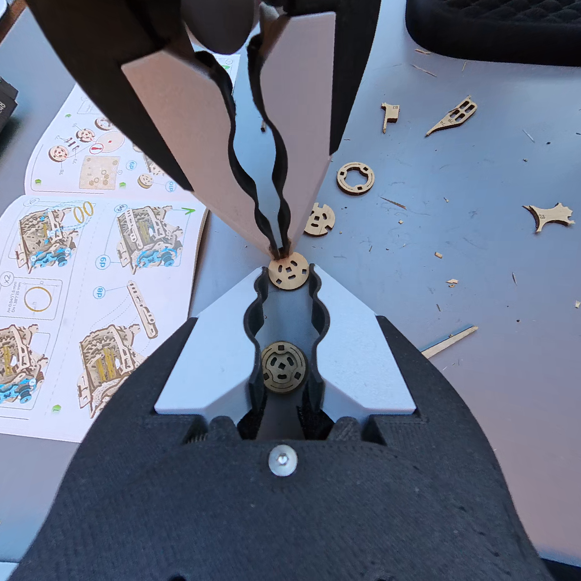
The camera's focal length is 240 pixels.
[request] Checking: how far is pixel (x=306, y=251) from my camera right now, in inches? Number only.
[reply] 6.3
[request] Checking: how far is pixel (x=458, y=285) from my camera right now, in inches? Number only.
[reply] 5.8
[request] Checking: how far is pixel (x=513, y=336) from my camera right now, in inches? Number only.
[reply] 5.4
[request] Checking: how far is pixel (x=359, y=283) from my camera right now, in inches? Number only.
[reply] 6.0
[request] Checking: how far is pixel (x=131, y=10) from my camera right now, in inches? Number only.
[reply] 2.4
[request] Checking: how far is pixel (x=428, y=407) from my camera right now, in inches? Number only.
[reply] 2.5
